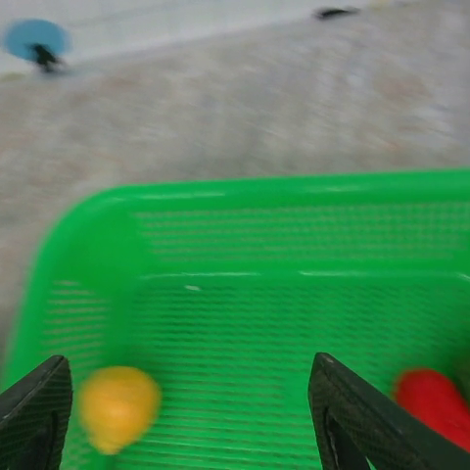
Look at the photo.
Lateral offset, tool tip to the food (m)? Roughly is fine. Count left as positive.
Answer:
+0.05
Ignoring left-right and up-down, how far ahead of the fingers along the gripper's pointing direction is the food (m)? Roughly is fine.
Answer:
0.11
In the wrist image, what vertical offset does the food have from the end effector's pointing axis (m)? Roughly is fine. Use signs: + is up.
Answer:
-0.15
